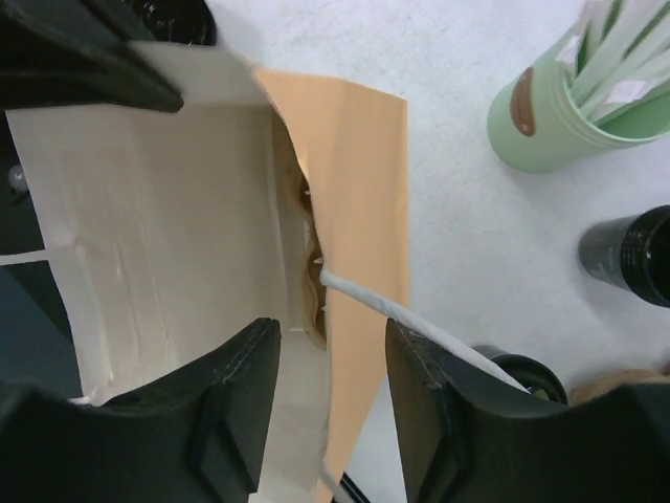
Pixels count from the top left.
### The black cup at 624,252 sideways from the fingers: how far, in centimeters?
25 centimeters to the right.

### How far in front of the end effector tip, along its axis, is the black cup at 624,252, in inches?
Estimated 6 inches.

